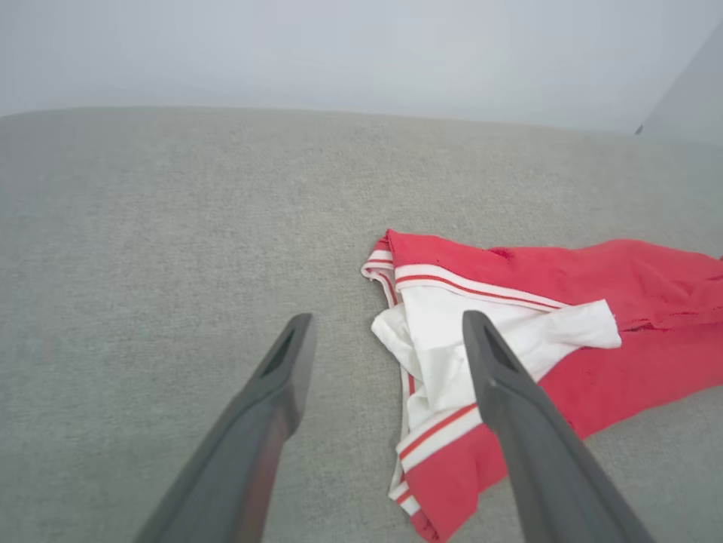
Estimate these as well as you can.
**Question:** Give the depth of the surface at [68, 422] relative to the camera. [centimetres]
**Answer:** About 20.7 cm from the camera.

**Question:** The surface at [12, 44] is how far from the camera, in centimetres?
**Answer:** The surface at [12, 44] sits about 40.4 cm away.

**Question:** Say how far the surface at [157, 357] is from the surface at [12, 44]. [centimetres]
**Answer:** roughly 43.7 cm

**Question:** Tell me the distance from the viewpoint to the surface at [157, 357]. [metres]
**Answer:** Close to 0.229 m.

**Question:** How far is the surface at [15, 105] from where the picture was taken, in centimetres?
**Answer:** Close to 45.5 cm.

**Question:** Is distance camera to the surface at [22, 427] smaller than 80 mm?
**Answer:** no

